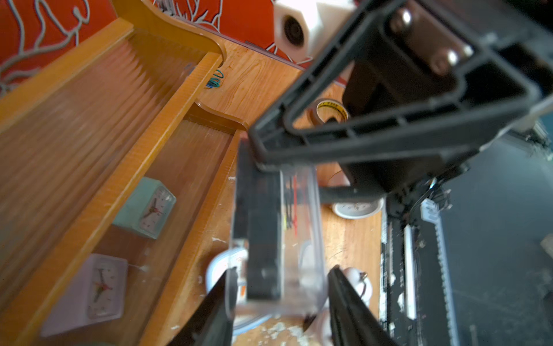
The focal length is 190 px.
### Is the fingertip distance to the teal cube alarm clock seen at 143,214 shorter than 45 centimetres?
yep

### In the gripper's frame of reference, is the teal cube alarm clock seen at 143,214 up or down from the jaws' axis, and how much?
down 6.3 centimetres

